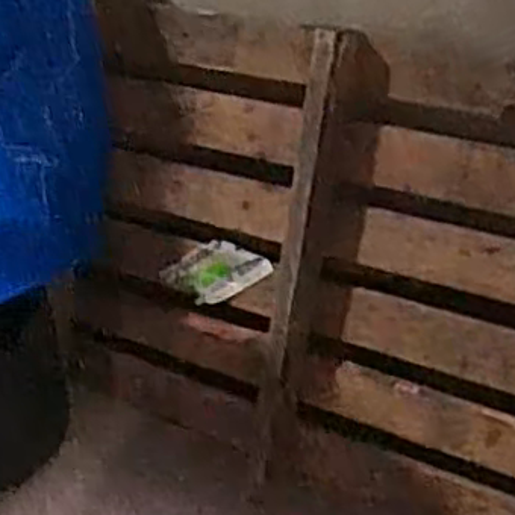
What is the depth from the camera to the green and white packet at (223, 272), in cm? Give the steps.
Edges: (158, 276), (273, 267)
Actual size across the view ≈ 19.2 cm
Size in pixels = √((273 − 158)² + (276 − 267)²) = 115 px
Focal length ≈ 890 px
Distance = focal length × actual size / size in pixels = 890 × 19.2 / 115 = 148.6 cm
